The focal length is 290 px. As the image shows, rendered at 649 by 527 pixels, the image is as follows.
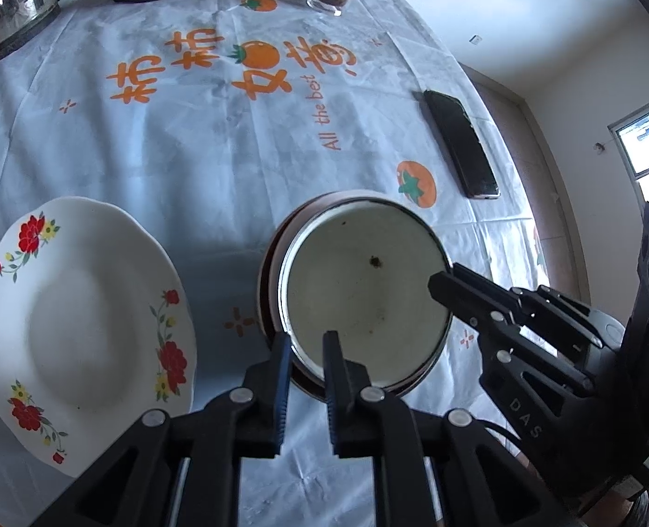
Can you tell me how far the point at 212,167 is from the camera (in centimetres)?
20.4

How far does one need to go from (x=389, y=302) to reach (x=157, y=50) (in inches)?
13.57

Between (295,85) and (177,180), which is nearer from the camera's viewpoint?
(177,180)

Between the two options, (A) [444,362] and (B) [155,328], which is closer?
(B) [155,328]

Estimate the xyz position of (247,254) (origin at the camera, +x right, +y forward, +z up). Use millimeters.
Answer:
(-55, 201, 7)

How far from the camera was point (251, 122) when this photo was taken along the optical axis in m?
0.225

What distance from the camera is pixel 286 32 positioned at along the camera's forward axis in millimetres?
270

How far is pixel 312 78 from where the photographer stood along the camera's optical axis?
0.262m

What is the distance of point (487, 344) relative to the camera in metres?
0.117

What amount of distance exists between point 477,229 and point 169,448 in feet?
1.108

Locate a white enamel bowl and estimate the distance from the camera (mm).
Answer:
(362, 295), 192 mm

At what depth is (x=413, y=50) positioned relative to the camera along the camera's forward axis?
35.7cm

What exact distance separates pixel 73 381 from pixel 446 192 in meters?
0.380

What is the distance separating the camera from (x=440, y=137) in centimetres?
31.2

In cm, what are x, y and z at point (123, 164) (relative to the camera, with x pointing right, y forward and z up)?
(-16.0, 17.7, 8.1)

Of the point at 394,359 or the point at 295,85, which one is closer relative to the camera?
the point at 394,359

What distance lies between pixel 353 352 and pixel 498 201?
0.984 ft

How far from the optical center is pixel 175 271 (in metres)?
0.139
